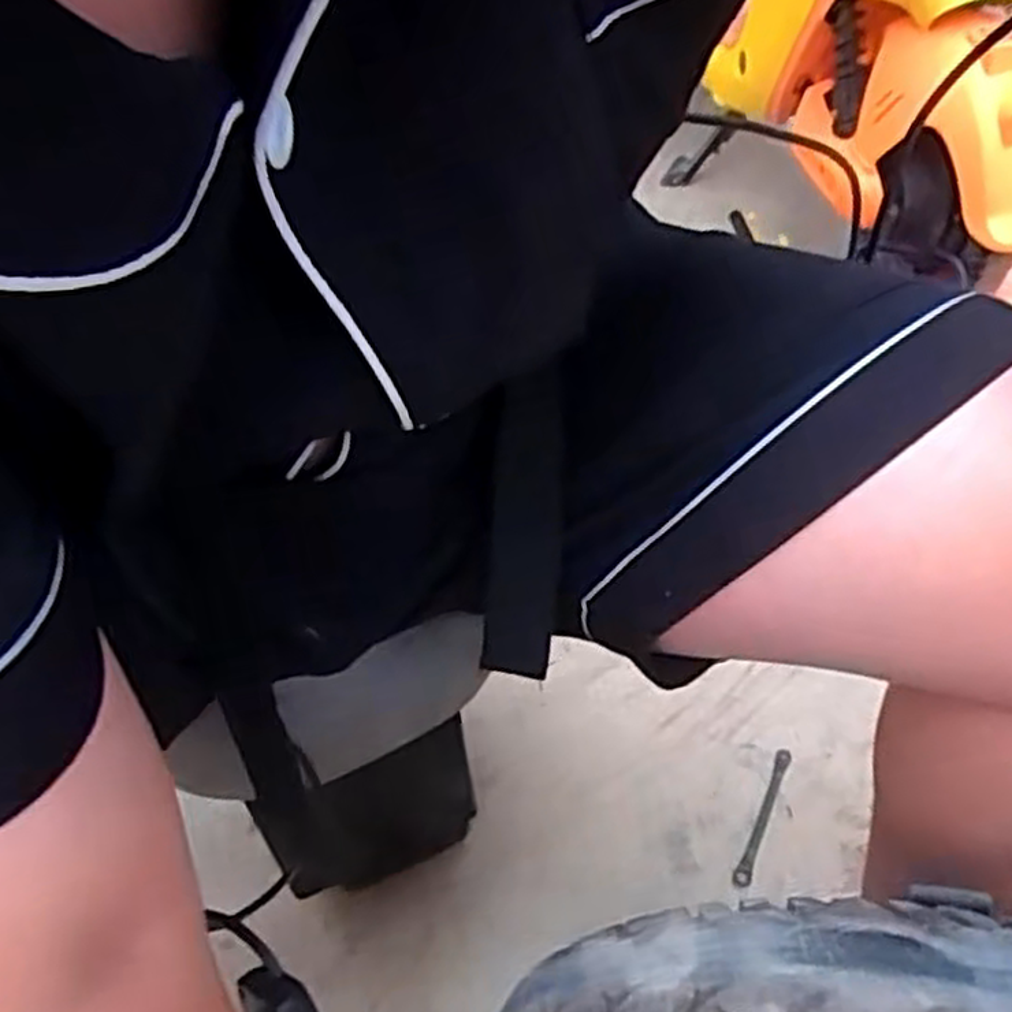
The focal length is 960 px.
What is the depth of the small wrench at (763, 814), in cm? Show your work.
Edges: (784, 749), (738, 889)
Real span parallel to the image plane ≈ 12.7 cm
Span in pixels = √((784 − 738)² + (889 − 749)²) = 147 px
Depth = focal length × real span ÷ span in pixels = 960 × 12.7 ÷ 147 = 82.9 cm
